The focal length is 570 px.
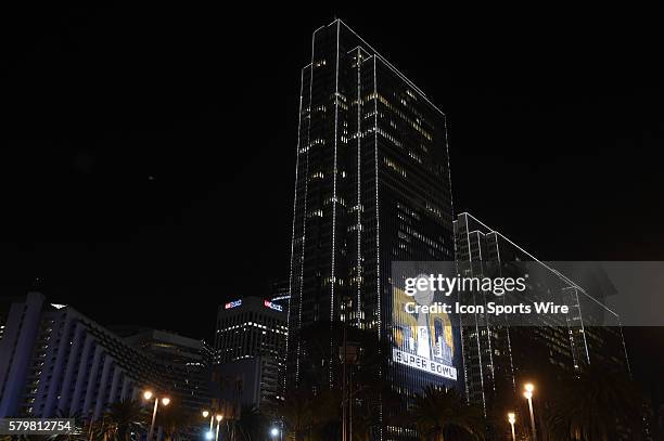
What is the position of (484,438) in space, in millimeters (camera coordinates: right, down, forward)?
(17535, 25086, 66125)

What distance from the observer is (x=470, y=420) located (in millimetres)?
61938

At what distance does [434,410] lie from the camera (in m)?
60.2

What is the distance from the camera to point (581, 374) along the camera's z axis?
163 feet

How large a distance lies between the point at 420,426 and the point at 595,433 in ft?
59.7

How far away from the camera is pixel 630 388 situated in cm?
4816

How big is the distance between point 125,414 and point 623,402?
60.7 meters

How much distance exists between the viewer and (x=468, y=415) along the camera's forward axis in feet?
199

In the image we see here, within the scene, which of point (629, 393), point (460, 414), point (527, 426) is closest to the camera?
point (629, 393)

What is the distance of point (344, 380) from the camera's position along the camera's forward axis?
38.1 meters

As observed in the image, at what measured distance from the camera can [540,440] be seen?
69.4 meters

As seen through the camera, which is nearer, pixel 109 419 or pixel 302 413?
pixel 302 413

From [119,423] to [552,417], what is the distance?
181 ft

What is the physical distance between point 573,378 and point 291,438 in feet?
132

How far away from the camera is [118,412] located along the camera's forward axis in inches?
3068

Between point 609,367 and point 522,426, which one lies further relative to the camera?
point 522,426

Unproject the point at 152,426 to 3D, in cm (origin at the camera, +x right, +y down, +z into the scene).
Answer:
(-1476, 1694, 4725)

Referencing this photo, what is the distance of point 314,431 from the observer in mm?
67750

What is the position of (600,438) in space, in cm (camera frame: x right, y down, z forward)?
(2312, 1878, 4950)

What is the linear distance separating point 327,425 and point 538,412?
79.8 ft

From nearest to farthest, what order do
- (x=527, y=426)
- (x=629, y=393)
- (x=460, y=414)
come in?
1. (x=629, y=393)
2. (x=460, y=414)
3. (x=527, y=426)

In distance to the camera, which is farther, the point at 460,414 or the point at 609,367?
the point at 460,414

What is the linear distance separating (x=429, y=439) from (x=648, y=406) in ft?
76.8
